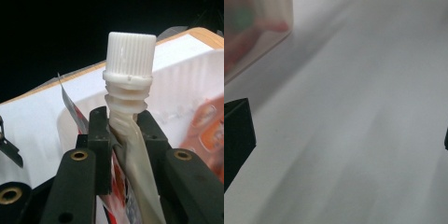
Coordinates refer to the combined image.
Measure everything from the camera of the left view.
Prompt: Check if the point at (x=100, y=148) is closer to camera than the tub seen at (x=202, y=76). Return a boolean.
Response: True

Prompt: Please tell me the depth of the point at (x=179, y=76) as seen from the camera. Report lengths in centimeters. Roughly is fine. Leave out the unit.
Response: 27

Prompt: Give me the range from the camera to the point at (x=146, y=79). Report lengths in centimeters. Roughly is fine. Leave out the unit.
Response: 8

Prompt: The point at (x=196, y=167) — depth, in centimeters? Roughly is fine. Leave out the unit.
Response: 6

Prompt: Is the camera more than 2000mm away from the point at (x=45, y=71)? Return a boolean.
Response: False

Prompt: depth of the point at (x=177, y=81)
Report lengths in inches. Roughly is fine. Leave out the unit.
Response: 11

